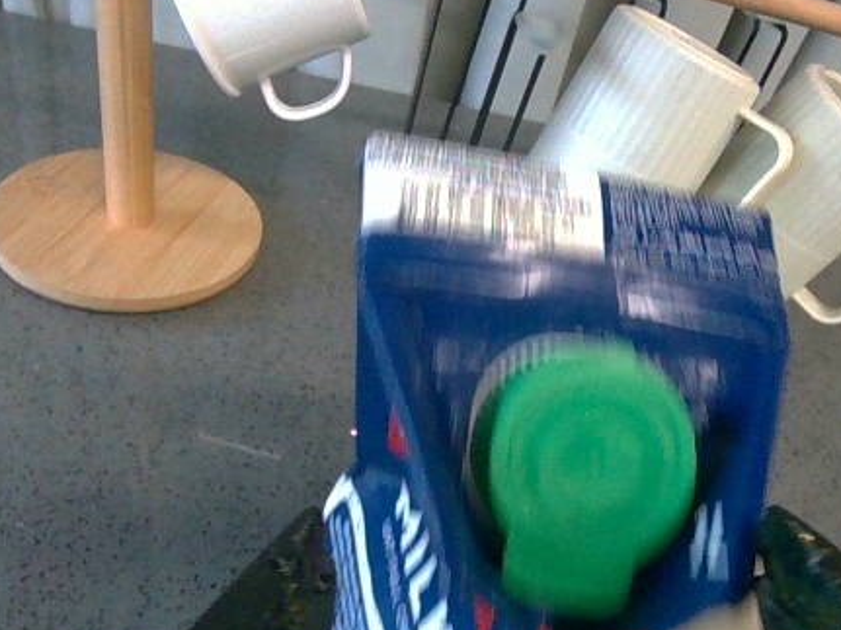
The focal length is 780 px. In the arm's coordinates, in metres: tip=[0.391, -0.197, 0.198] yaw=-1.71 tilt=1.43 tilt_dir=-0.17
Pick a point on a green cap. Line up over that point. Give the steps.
Green cap: pixel (582, 461)
Going straight down, the gripper lands at: (529, 519)
Error right in the image ≈ 0.000 m
Error up in the image ≈ -0.003 m
Image right, in the arm's axes = (cos(yaw), sin(yaw)) = (cos(-1.71), sin(-1.71)) = (-0.139, -0.990)
Image up, in the arm's axes = (-sin(yaw), cos(yaw)) = (0.990, -0.139)
Move = error right × image right + error up × image up = 0.000 × (-0.139, -0.990) + (-0.003) × (0.990, -0.139) = (-0.003, 0.000) m
Goal = tip + move = (0.391, -0.197) + (-0.003, 0.000) = (0.388, -0.197) m
Length of the move = √((-0.003)² + 0.000²) = 0.003 m
Already lined up (within 0.02 m)? 0.003 < 0.02, so yes
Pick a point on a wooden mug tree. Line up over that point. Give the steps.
Wooden mug tree: pixel (127, 166)
Going straight down, the gripper lands at: (529, 519)
Error right in the image ≈ -0.139 m
Error up in the image ≈ 0.273 m
Image right, in the arm's axes = (cos(yaw), sin(yaw)) = (cos(-1.71), sin(-1.71)) = (-0.139, -0.990)
Image up, in the arm's axes = (-sin(yaw), cos(yaw)) = (0.990, -0.139)
Move = error right × image right + error up × image up = -0.139 × (-0.139, -0.990) + 0.273 × (0.990, -0.139) = (0.290, 0.100) m
Goal = tip + move = (0.391, -0.197) + (0.290, 0.100) = (0.681, -0.097) m
Length of the move = √(0.290² + 0.100²) = 0.307 m
Already lined up (within 0.02 m)? 0.307 ≥ 0.02, so no
